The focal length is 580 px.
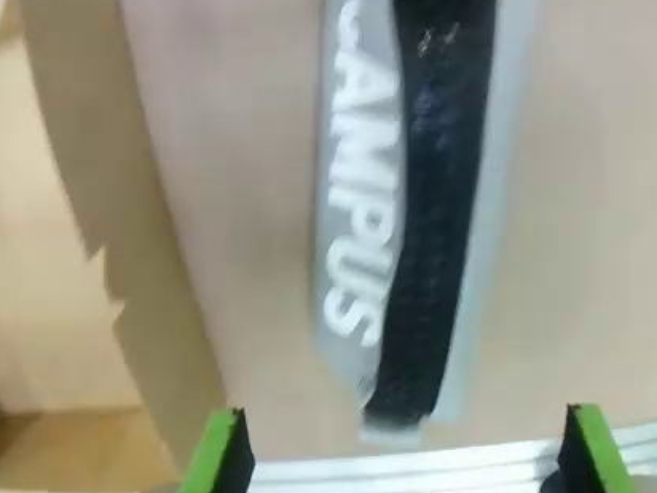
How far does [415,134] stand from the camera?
0.591 ft

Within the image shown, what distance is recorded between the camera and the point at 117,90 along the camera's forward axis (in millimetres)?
244

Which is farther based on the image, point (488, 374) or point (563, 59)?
point (488, 374)

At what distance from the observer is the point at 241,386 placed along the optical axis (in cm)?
33.2

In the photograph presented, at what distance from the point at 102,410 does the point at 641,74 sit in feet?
1.211

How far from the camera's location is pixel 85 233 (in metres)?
0.207

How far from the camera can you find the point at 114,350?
32.8cm

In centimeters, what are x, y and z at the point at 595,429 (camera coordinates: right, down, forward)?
(6.0, 4.1, 11.5)

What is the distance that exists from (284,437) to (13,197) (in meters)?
0.218

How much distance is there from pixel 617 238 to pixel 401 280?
0.146m

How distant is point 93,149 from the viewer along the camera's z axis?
220 mm

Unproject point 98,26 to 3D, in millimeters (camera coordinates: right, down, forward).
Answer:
(-103, -97, 228)

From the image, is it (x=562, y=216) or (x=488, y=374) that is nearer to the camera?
(x=562, y=216)

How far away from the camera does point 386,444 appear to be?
0.340 metres

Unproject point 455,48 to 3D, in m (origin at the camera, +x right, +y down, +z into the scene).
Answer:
(0.038, -0.061, 0.166)

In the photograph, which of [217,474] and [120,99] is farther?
[120,99]

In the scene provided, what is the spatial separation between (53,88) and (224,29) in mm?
91

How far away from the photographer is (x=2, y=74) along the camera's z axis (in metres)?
0.265

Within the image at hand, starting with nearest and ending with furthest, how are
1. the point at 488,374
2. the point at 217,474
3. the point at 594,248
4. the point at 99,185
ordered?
the point at 217,474 → the point at 99,185 → the point at 594,248 → the point at 488,374

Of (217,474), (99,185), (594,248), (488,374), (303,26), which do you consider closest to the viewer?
(217,474)

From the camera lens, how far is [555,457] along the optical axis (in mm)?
521

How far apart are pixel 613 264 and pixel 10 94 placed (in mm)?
337

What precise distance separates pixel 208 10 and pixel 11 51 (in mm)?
111
